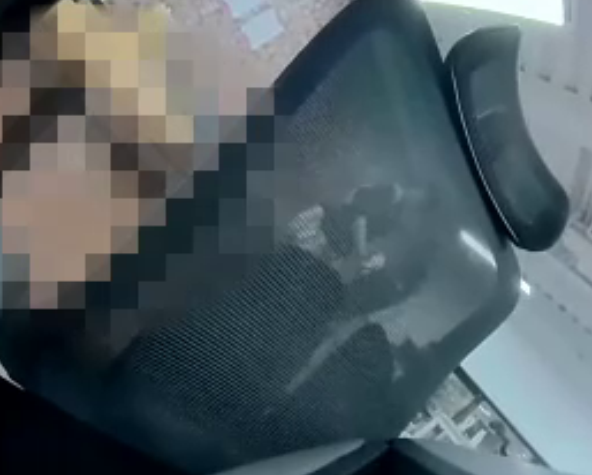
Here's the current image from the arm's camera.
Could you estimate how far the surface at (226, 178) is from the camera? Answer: About 0.29 m.
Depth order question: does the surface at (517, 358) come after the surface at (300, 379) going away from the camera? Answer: Yes.
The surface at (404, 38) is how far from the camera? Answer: About 0.32 m.
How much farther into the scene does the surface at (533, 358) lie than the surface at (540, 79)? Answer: I'd say 1.13 m.
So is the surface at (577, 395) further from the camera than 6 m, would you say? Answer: No.
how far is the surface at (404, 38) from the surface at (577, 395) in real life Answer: ~4.00 m
